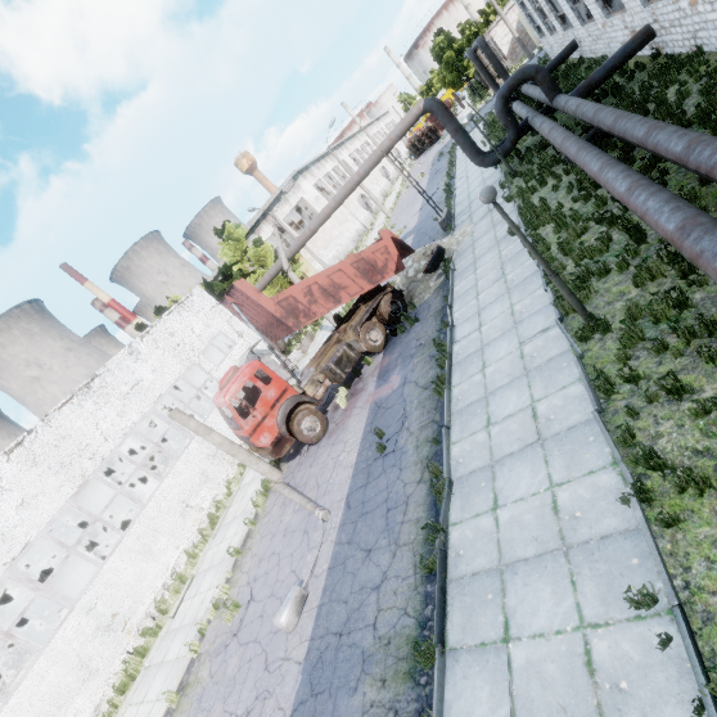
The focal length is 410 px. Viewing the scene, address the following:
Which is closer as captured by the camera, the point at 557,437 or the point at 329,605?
the point at 557,437

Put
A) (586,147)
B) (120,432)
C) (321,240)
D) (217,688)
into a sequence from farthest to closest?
(321,240), (120,432), (586,147), (217,688)

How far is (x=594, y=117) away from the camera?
12630 millimetres

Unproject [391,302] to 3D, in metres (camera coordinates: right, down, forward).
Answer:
(1.33, -2.28, 17.00)

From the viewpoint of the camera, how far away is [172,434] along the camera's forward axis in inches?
1189

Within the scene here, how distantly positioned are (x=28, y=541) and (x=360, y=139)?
69.9 meters

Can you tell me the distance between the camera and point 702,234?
5728mm

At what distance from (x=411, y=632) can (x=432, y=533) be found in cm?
153

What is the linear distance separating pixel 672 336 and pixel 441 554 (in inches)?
202

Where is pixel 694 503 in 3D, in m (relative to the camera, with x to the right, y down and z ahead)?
(3.88, 1.68, 4.73)

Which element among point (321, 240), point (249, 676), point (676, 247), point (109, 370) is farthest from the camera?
point (321, 240)

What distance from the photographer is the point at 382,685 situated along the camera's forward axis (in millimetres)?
6104

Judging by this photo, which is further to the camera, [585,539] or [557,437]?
[557,437]

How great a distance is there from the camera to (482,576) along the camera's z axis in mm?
6120

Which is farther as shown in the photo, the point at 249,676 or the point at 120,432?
the point at 120,432

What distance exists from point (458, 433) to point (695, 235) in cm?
529

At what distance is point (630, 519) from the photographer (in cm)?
512

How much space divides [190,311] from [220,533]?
44.5ft

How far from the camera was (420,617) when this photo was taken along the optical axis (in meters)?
6.43

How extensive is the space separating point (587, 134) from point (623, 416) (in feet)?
40.2

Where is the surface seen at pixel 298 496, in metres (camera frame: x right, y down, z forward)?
(-1.81, 4.17, 12.26)

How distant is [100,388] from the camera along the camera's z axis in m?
18.3

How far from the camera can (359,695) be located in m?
6.28
